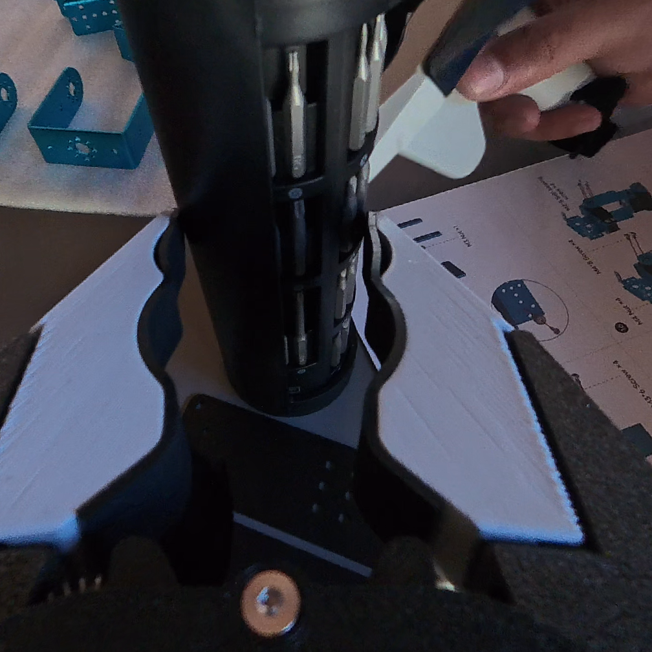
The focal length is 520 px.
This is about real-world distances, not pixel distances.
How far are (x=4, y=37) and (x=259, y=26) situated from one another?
38.0cm

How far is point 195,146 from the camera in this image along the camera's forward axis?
9.7 cm

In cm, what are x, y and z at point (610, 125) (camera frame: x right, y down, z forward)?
(14.2, -10.3, 26.5)

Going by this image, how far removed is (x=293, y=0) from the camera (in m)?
0.07

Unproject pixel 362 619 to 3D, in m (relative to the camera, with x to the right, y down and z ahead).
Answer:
(0.003, 0.028, 0.055)

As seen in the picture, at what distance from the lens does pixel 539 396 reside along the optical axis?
85mm

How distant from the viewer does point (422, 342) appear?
93 millimetres

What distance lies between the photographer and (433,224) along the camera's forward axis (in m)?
0.27

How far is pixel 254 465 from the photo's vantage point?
0.20m

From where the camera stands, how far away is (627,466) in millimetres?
76

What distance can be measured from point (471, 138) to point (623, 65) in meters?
0.08

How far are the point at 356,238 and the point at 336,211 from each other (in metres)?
0.02

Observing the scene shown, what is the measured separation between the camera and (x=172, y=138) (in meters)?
0.10

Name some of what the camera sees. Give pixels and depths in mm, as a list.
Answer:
- bit holder (256, 61): 80 mm
